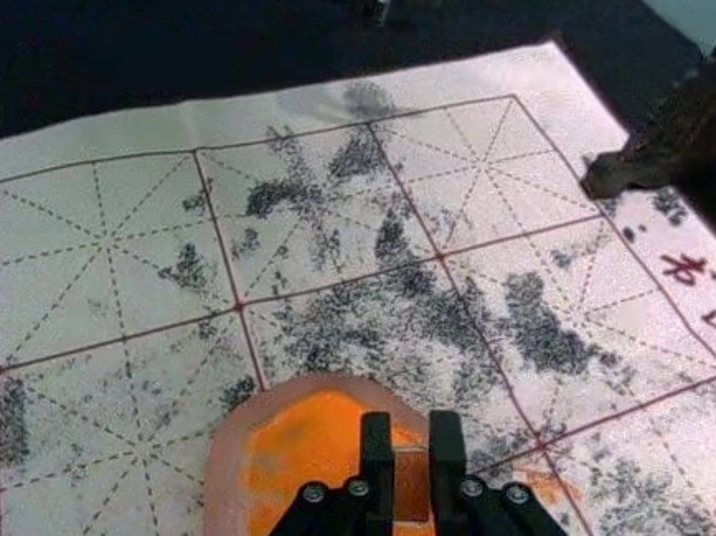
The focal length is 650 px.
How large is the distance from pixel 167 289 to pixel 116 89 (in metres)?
0.138

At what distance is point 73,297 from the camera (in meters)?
0.286

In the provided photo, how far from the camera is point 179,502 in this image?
24.2 cm

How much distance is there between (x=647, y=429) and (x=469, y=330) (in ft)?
0.274

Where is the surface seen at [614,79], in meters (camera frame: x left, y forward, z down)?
(-0.166, 0.408, -0.122)

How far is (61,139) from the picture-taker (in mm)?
335

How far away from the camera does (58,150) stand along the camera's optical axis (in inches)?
13.00

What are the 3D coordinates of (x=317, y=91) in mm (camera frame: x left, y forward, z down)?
(24, 376, -104)

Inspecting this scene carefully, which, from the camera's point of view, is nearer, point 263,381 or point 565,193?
point 263,381

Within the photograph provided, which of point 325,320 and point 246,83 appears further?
point 246,83

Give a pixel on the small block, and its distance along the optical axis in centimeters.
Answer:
[414, 492], 15.3 centimeters

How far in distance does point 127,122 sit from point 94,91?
3.3 cm

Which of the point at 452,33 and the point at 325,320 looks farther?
the point at 452,33

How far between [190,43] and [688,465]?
1.131 ft

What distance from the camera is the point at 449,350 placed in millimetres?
286

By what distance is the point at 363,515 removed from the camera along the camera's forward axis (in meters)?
0.137

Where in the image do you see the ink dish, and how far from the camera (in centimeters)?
[238,488], 23.3 centimeters

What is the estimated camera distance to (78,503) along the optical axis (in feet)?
0.782

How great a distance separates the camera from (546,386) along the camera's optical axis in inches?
11.03
